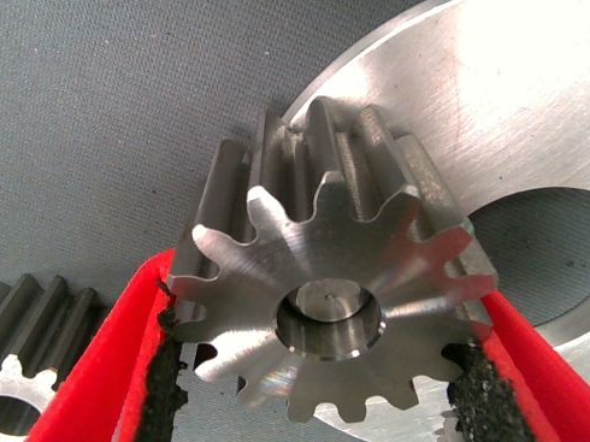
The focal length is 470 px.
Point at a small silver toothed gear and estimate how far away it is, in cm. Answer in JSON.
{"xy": [332, 266], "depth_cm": 6.7}
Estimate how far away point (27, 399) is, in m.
0.107
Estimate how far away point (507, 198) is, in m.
0.103
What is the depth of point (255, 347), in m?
0.074
